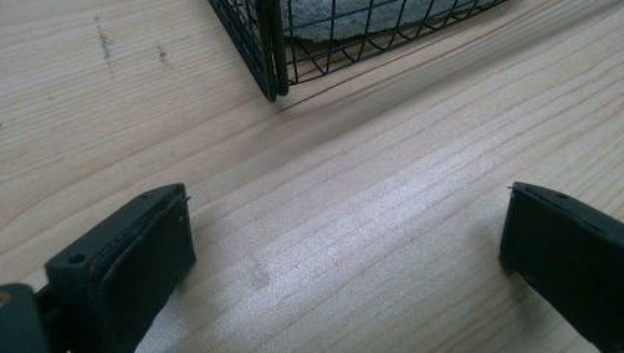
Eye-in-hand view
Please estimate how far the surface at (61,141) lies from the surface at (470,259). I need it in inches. 5.8 inches
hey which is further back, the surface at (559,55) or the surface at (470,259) the surface at (559,55)
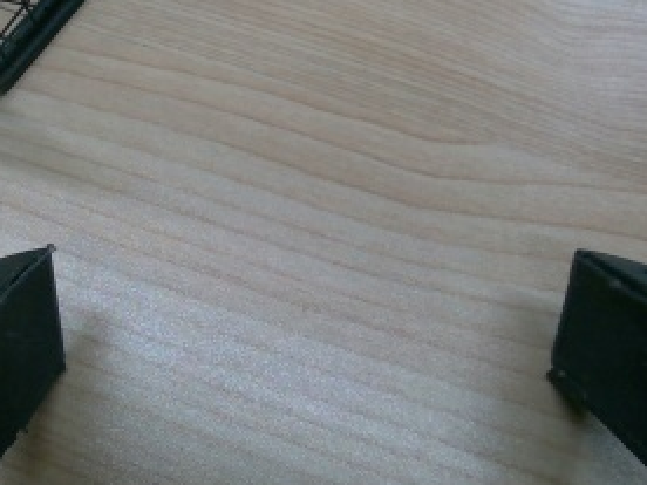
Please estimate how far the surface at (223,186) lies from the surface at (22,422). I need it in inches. 2.4 inches
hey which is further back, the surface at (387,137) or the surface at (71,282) the surface at (387,137)
